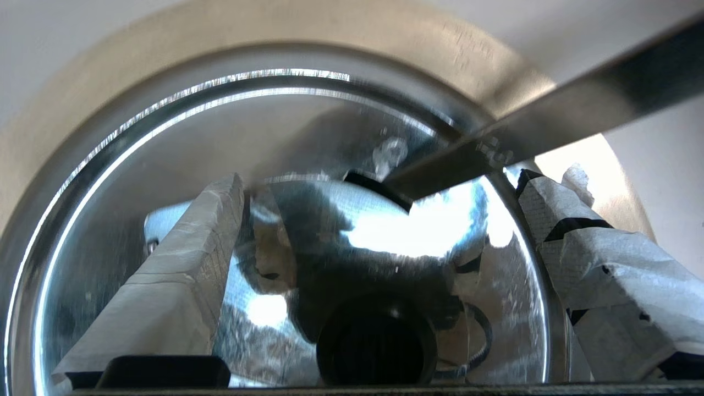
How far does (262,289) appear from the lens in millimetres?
112

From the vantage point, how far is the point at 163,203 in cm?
14.1

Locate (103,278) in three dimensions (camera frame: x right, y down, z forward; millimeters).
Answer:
(-101, 32, 141)

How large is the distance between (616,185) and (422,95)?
83 mm

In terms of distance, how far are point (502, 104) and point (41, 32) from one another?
0.20 m

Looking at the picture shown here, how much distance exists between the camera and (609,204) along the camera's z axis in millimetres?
136

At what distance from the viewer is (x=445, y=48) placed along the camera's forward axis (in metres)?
0.14

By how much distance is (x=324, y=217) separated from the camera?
0.368 feet

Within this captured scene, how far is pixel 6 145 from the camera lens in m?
0.14

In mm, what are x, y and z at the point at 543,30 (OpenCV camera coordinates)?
(78, -69, 145)

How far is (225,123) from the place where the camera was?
14.4 centimetres

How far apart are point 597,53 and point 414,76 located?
7.7 centimetres

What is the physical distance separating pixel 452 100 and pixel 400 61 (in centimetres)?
2.6

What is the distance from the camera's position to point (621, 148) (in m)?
0.14

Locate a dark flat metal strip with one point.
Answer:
(549, 117)
